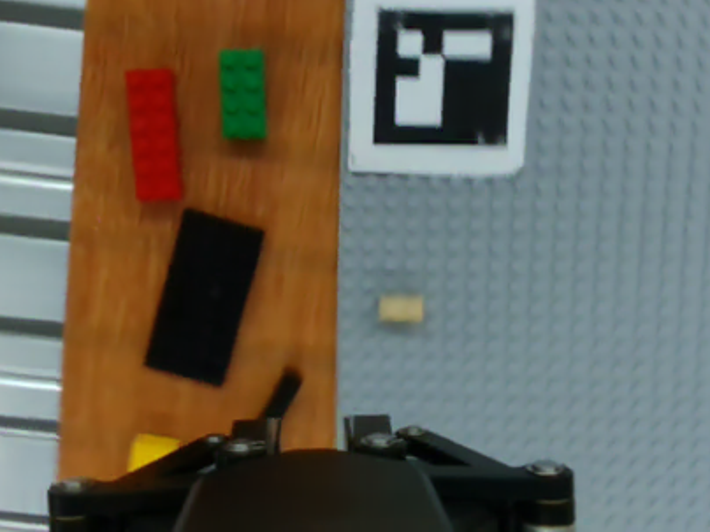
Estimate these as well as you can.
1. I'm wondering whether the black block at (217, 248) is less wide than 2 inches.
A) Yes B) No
A)
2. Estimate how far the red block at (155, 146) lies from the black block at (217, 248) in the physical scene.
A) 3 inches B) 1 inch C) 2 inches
C)
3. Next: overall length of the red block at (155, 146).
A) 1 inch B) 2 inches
B)
